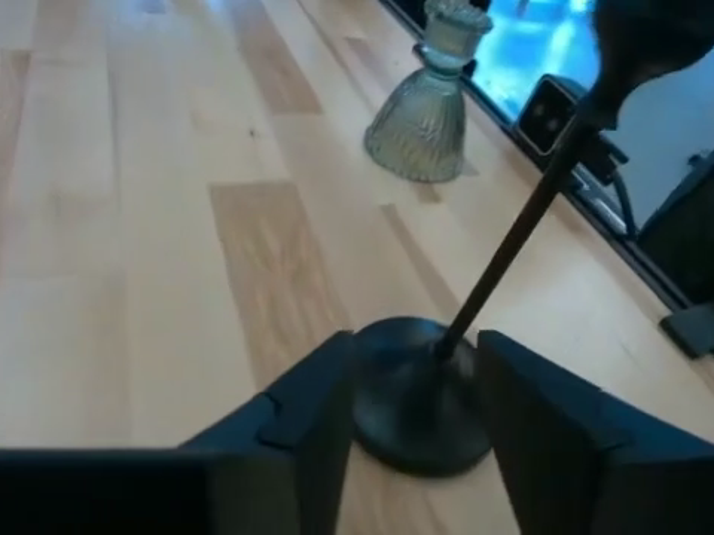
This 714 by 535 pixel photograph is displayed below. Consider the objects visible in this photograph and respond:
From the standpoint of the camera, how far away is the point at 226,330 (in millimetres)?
202

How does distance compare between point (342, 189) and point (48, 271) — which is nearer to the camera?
point (48, 271)

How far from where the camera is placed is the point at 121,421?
16.7 cm

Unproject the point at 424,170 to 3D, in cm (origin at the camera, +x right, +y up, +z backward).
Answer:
(4.4, 6.3, -30.9)

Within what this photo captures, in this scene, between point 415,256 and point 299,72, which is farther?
point 299,72

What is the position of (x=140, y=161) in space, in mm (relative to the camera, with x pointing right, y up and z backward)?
(-118, 58, -267)

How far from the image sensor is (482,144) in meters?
0.36

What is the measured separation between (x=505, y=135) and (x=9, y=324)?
13.50 inches

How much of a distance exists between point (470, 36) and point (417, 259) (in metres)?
0.13

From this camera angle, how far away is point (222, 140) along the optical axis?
0.30 metres

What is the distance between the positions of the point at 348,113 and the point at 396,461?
0.26 m

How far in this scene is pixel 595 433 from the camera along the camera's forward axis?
6.0 centimetres

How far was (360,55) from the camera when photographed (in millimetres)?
435

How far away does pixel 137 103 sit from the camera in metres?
0.30

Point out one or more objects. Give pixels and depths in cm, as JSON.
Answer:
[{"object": "black thin-stemmed candle stick holder", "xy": [449, 379], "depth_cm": 18.6}]

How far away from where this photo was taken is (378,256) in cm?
25.3

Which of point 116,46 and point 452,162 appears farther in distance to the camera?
point 116,46

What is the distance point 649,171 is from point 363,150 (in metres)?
2.51
